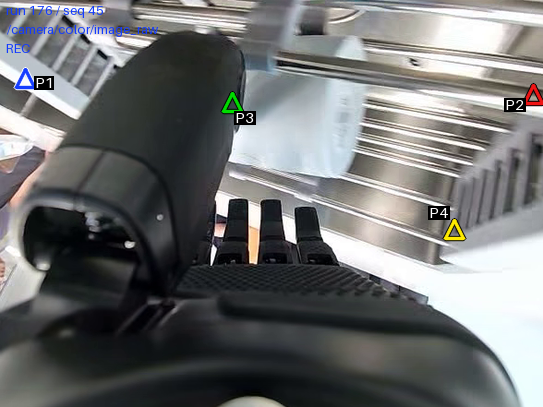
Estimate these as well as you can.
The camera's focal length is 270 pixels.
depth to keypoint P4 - 22 cm
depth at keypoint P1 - 20 cm
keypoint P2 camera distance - 6 cm
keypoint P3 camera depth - 7 cm
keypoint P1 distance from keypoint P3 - 24 cm
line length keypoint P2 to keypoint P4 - 18 cm
